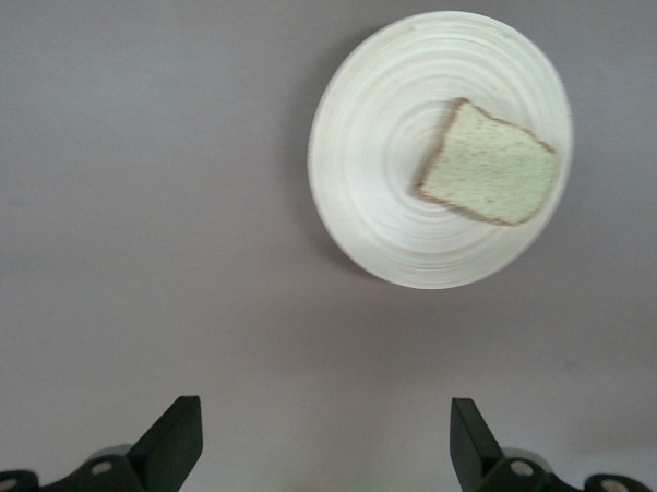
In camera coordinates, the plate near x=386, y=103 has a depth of 46.6 centimetres.
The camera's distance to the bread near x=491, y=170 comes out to 49.0 centimetres.
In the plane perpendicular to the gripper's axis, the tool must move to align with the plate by 4.7 centimetres to the right and 21.2 centimetres up.
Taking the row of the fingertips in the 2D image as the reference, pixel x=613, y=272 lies above it.
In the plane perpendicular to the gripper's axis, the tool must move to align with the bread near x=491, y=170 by 17.1 centimetres to the right and 14.1 centimetres up.
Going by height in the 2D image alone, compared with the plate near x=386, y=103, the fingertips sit lower.
